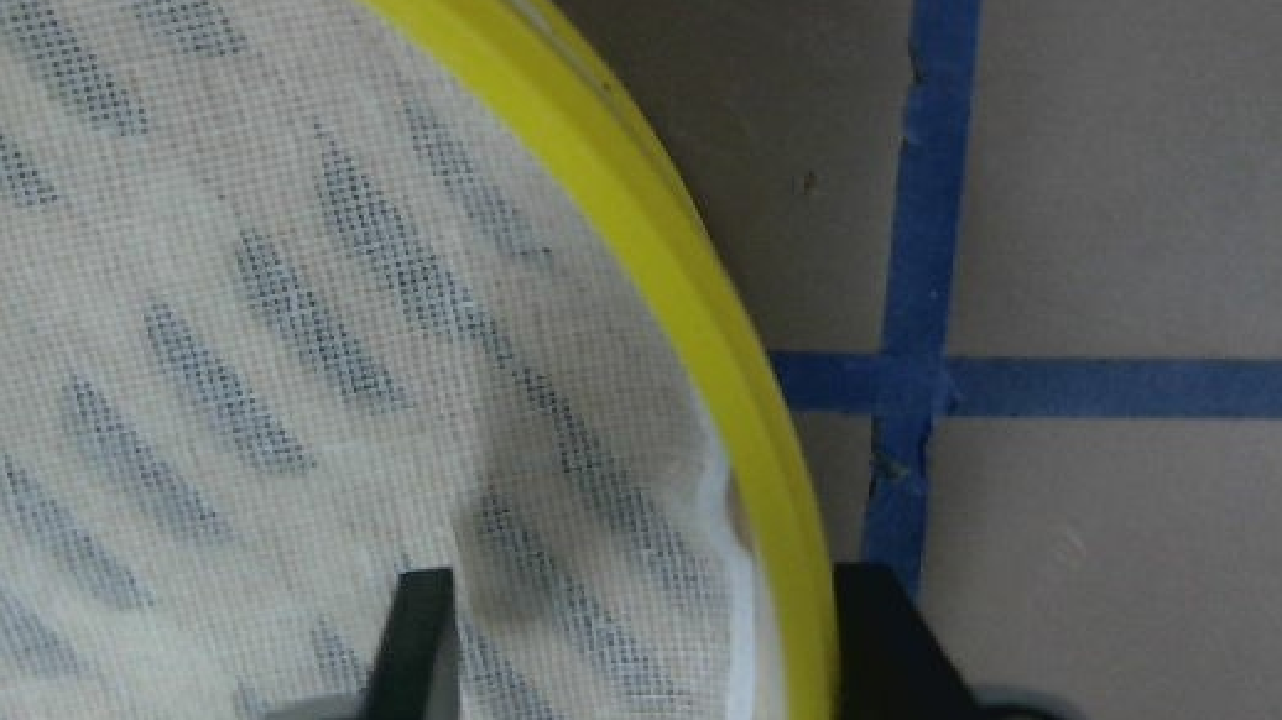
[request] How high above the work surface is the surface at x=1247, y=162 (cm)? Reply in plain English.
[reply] Its height is 0.0 cm.
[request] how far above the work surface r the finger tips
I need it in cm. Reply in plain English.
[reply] The drop is 2.7 cm.
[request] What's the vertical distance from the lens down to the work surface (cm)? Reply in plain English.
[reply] It's 16.8 cm up.
